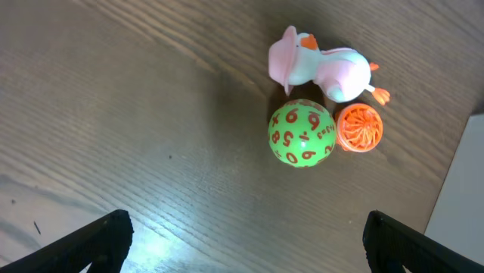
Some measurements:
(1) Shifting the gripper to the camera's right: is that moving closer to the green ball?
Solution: yes
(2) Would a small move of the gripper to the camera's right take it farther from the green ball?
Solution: no
